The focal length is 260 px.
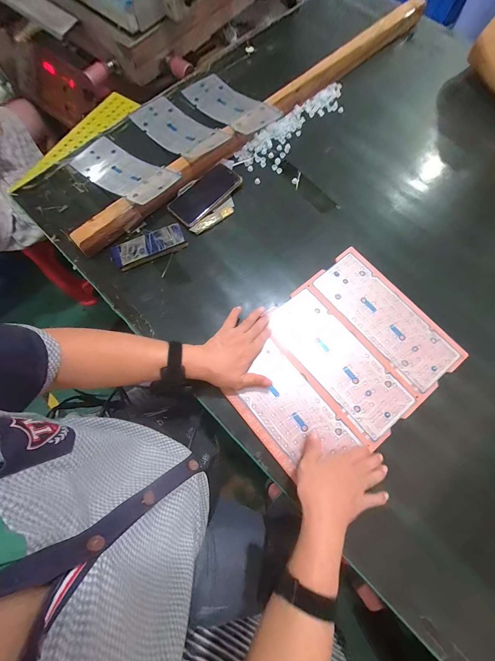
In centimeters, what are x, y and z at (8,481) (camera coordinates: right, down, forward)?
(-17.8, 11.3, 19.3)

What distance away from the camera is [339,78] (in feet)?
2.246

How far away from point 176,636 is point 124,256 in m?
0.548

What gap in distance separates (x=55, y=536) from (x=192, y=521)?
0.610 feet

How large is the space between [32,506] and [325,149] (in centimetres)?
77.7

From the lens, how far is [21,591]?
0.166 metres

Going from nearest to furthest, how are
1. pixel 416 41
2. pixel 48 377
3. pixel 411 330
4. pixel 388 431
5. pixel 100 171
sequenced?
pixel 48 377 < pixel 388 431 < pixel 411 330 < pixel 100 171 < pixel 416 41

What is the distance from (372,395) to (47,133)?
1.760 m

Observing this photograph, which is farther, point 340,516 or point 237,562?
point 237,562

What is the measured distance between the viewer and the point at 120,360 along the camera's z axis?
350 mm

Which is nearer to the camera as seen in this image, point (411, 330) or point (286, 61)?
point (411, 330)

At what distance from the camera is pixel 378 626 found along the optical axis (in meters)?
0.777

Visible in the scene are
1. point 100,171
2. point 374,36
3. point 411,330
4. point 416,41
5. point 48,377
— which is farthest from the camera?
point 416,41

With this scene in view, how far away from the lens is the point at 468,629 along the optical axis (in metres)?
0.429

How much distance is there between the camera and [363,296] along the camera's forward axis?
51.3 centimetres

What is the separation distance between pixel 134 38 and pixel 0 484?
98.1cm

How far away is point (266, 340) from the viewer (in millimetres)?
478

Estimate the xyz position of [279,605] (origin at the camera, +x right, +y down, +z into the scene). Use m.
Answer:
(0.035, 0.301, 0.279)

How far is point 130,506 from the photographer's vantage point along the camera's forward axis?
0.281 m

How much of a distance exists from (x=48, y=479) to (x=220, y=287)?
1.270 feet

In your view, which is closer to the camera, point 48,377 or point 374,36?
point 48,377

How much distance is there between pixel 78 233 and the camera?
0.529m

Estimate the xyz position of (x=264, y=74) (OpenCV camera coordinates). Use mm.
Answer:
(49, -734, 783)
